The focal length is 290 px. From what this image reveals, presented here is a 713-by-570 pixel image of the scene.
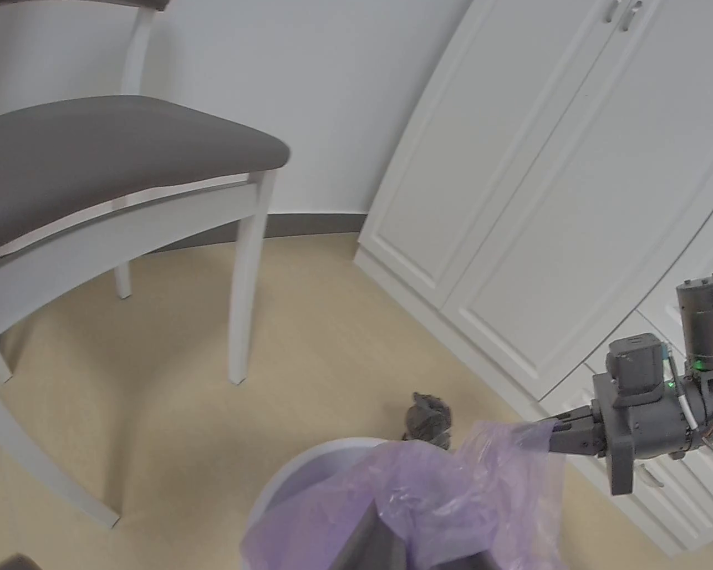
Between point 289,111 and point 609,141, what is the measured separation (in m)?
0.833

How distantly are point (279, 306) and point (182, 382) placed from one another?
1.069 feet

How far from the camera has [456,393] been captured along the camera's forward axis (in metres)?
0.708

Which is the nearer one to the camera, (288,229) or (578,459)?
(578,459)

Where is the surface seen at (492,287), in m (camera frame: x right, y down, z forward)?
(0.363, -0.001, 0.720)

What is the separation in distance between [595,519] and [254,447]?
874 millimetres

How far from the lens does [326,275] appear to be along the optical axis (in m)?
0.966

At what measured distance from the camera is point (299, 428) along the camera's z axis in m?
0.502

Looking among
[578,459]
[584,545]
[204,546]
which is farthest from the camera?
[578,459]

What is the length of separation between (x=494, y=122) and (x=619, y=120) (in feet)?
1.001

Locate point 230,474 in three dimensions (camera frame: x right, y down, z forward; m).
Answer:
(-0.217, 0.295, 0.393)

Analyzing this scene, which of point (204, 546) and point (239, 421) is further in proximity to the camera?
point (239, 421)

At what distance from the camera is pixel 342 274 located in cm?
101.1

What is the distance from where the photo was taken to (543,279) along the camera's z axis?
2.033ft

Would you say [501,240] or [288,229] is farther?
[288,229]

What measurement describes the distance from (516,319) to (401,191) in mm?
521

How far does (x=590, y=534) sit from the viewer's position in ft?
1.289

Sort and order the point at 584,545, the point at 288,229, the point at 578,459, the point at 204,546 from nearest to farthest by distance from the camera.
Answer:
the point at 204,546 → the point at 584,545 → the point at 578,459 → the point at 288,229

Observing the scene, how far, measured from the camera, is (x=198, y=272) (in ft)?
2.529

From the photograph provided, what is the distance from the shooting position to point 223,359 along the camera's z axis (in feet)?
1.890

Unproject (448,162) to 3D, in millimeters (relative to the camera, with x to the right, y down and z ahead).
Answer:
(246, -350, 761)

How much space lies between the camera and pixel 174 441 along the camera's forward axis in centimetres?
40.4

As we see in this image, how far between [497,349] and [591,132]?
0.610m
